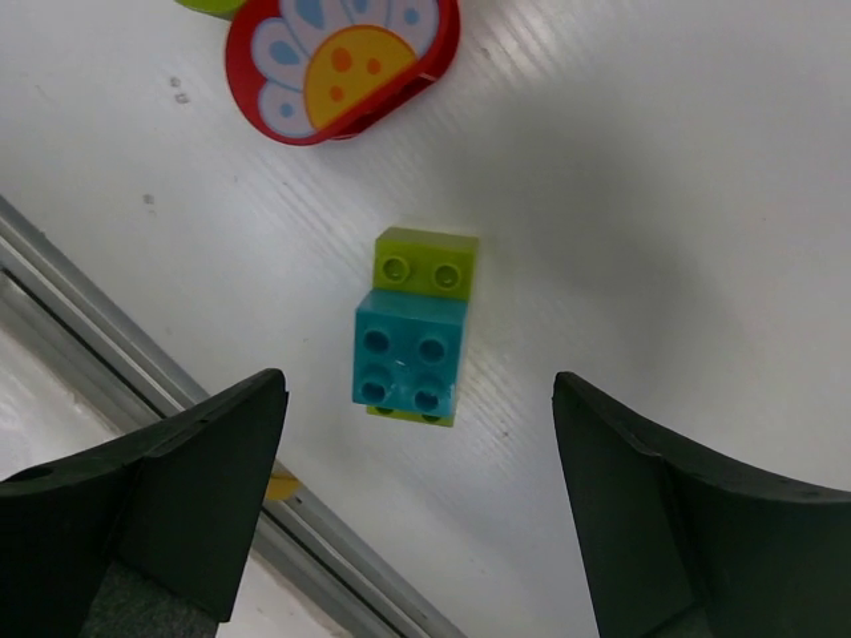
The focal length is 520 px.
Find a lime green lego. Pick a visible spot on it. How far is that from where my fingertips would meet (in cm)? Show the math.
Where the fingertips would meet: at (416, 382), depth ≈ 14.9 cm
Lime green lego: at (420, 262), depth ≈ 16.1 cm
Forward = object depth - fingertip depth = 16.1 - 14.9 = 1.2 cm
Right of the fingertips ≈ 0.1 cm
Down from the fingertips ≈ -3.5 cm
Distance = √(forward² + right² + down²) = √(1.2² + 0.1² + (-3.5)²) = 3.7 cm
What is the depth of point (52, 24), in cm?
16.9
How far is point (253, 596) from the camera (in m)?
0.245
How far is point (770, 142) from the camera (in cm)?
15.2
